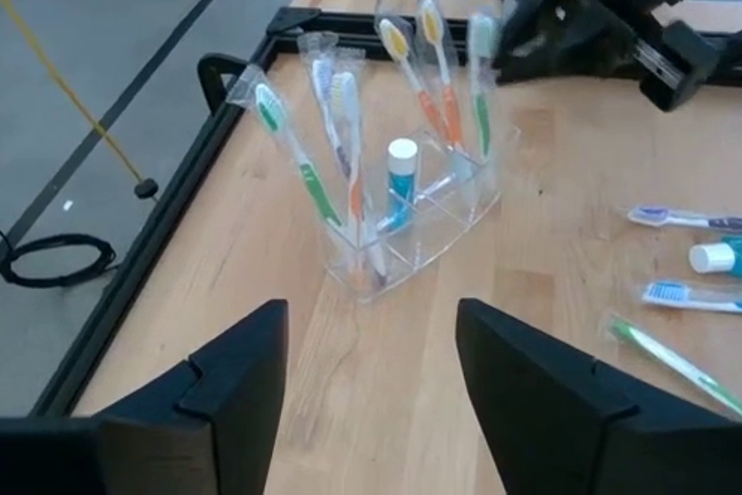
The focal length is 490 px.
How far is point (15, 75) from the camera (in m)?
2.289
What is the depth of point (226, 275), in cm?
43.2
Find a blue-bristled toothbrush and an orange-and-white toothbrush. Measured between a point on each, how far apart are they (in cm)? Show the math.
Blue-bristled toothbrush: at (669, 293), depth ≈ 36.8 cm
Orange-and-white toothbrush: at (392, 38), depth ≈ 36.5 cm
Offset across the image ≈ 28.8 cm
Depth offset = 36.8 - 36.5 = 0.3 cm
Total distance = √(offset across the image² + depth offset²) = √(28.8² + 0.3²) = 28.8 cm
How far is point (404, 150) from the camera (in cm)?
37.4
